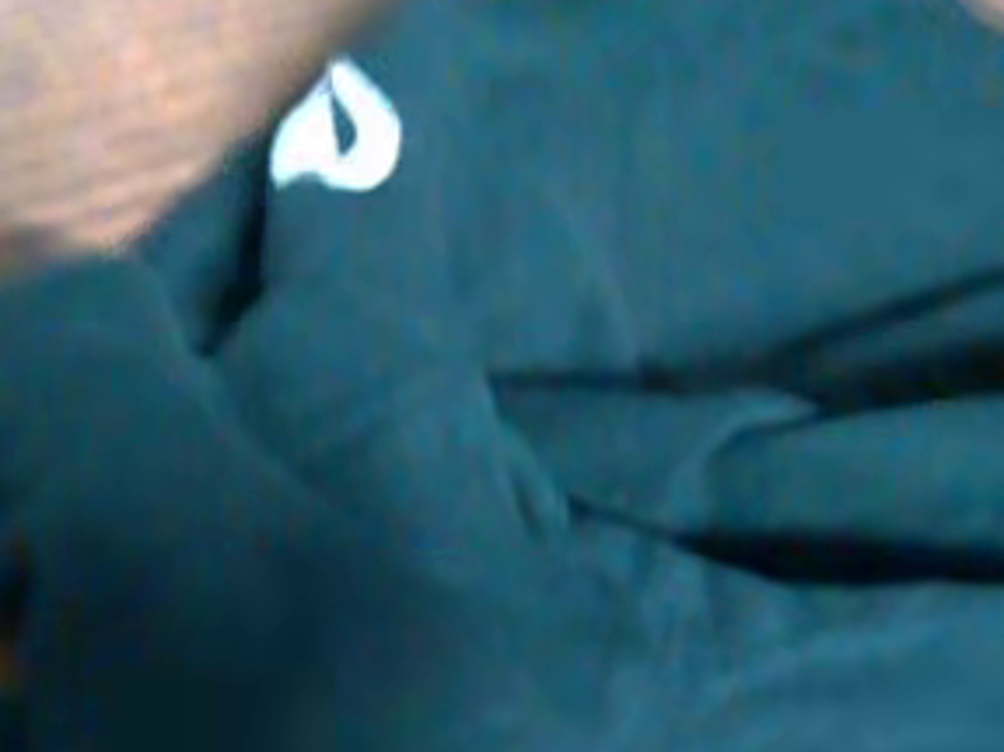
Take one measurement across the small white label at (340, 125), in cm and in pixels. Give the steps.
Actual size ~ 2.2 cm
Edge pixels: (278, 125), (400, 125)
Apparent size = 400 - 278 = 122 px
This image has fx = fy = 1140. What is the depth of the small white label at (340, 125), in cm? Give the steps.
Depth = focal length * actual size / apparent size = 1140 * 2.2 / 122 = 20.6 cm
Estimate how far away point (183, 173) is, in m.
0.223
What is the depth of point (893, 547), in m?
0.214
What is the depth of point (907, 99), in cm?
29.2
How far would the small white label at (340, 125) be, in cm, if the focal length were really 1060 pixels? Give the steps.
Depth = focal length * actual size / apparent size = 1060 * 2.2 / 122 = 19.1 cm
